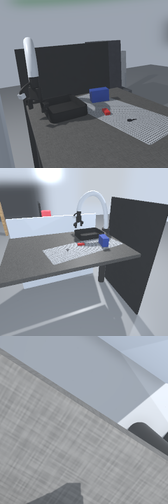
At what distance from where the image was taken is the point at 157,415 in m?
0.932

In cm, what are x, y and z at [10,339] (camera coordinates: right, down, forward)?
(-26.2, -28.3, 84.8)

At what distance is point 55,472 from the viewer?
151mm

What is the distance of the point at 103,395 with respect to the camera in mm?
907

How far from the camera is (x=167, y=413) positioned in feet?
3.056

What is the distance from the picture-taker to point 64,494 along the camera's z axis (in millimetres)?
155

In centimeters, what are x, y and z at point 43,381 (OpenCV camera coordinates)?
(-2.4, -2.2, 14.0)

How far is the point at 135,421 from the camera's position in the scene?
93.4 centimetres

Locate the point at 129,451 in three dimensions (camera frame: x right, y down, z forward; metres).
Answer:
(0.028, 0.019, 0.150)

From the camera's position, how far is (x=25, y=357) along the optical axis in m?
0.864

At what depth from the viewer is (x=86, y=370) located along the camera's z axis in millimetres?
883

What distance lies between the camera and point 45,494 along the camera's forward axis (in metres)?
0.154
